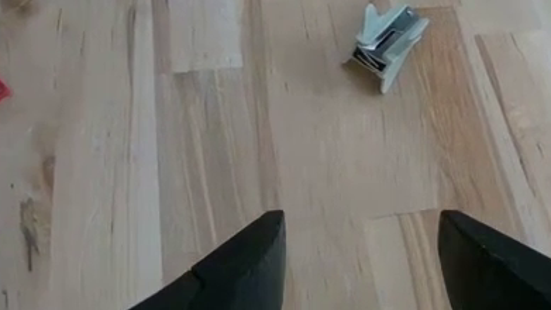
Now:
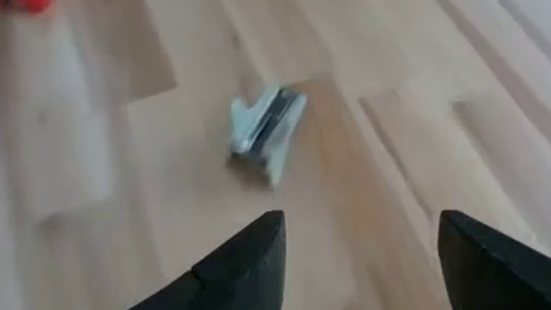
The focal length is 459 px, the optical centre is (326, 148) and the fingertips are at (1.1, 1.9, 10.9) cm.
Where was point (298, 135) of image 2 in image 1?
[413, 55]
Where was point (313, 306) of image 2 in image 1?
[397, 206]
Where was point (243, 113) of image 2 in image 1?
[374, 17]
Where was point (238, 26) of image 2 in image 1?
out of view
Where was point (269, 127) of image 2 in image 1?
[392, 38]
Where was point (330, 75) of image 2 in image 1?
[453, 8]
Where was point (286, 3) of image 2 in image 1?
out of view
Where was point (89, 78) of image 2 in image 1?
out of view
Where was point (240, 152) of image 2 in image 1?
[365, 49]
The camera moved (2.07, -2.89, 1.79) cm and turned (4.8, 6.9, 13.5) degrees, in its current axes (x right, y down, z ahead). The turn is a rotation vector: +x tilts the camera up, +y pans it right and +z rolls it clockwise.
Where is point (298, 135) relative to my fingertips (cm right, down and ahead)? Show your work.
Match in image 1: (413, 55)
Lens distortion: small
Without the rotation = (413, 55) rotated by (-4.8, -6.9, -13.5) degrees = (337, 84)
Parallax in y = 84 - 135 = -51 px
Pixels from centre = 84 - 148 = -64 px
Depth = (focal length * move down - pixels from centre * move ahead) / parallax = (459 * (-2.89) - (-64) * 1.79) / (-51) = (-1326.51 - (-114.56)) / (-51) = -1211.95 / (-51) = 23.8 cm
Right of the camera = (x - centre x) * depth / focal length = (298 - 326) * 23.8 / 459 = -1.5 cm
Down from the camera = (y - centre y) * depth / focal length = (135 - 148) * 23.8 / 459 = -0.7 cm
Offset = (right, down, depth) - fingertips = (-1.5, -0.7, 23.8) - (1.1, 1.9, 10.9) = (-2.6, -2.6, 12.9) cm
If I closed now, would that point be between the fingertips? no
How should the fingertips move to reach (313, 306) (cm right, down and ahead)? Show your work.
Match in image 1: (397, 206)
Lens distortion: small
Without the rotation = (397, 206) rotated by (-4.8, -6.9, -13.5) degrees = (358, 232)
Parallax in y = 232 - 306 = -74 px
Pixels from centre = 232 - 148 = 84 px
Depth = (focal length * move down - pixels from centre * move ahead) / parallax = (459 * (-2.89) - 84 * 1.79) / (-74) = (-1326.51 - 150.36) / (-74) = -1476.87 / (-74) = 20.0 cm
Right of the camera = (x - centre x) * depth / focal length = (313 - 326) * 20.0 / 459 = -0.6 cm
Down from the camera = (y - centre y) * depth / focal length = (306 - 148) * 20.0 / 459 = 6.9 cm
Offset = (right, down, depth) - fingertips = (-0.6, 6.9, 20.0) - (1.1, 1.9, 10.9) = (-1.7, 5.0, 9.1) cm
If I closed now, would that point be between the fingertips? no
